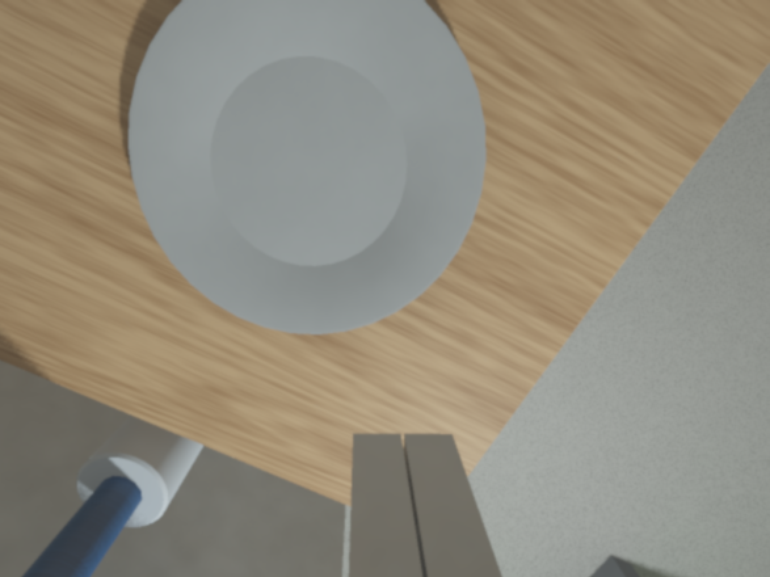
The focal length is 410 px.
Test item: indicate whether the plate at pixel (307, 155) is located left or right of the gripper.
Left.
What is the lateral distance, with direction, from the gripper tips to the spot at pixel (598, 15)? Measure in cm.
Right 15.1 centimeters.
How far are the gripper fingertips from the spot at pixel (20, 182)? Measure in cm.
38.2 centimeters.
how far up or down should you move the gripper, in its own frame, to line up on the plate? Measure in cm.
Up 8.3 centimeters.
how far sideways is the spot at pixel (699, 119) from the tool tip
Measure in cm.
Right 23.6 centimeters.
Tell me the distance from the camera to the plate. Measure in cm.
31.0 centimeters.
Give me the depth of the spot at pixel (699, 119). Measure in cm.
29.8 centimeters.
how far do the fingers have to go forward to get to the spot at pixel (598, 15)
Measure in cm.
24.9 centimeters.
